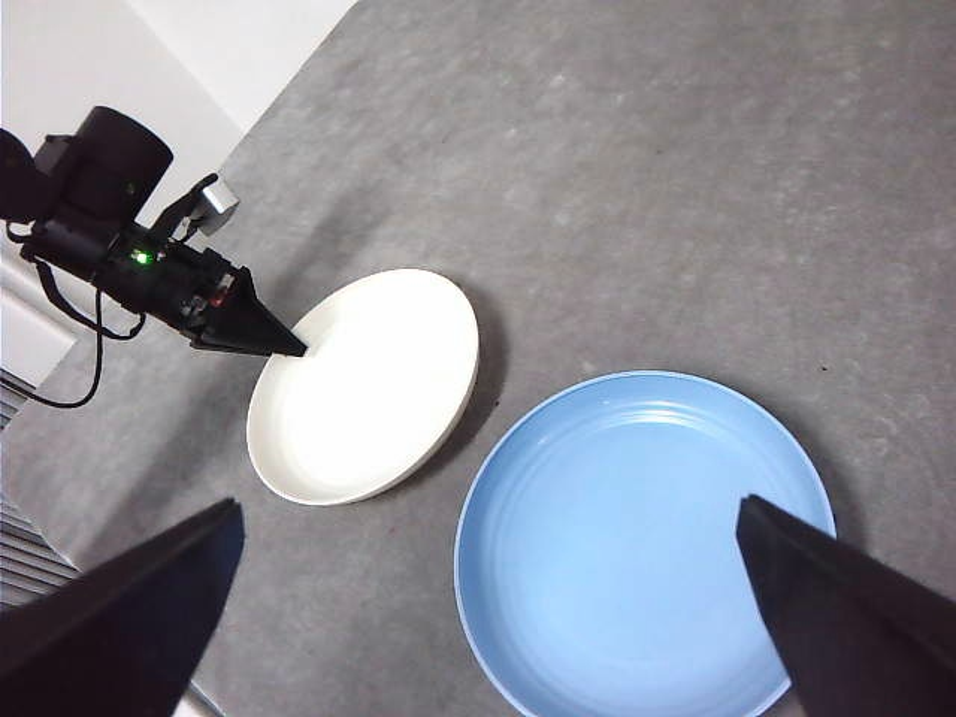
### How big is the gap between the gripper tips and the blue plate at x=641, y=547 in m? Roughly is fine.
Approximately 0.27 metres

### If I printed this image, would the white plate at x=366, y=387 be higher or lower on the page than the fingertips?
Higher

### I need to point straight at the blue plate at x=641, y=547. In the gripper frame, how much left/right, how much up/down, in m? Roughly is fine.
Right 0.08 metres / down 0.16 metres

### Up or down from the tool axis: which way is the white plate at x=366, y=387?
Down

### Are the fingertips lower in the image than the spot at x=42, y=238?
Yes

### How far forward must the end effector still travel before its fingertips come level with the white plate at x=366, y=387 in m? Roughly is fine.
Approximately 0.37 metres

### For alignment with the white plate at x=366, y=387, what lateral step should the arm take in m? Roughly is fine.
Left 0.10 metres

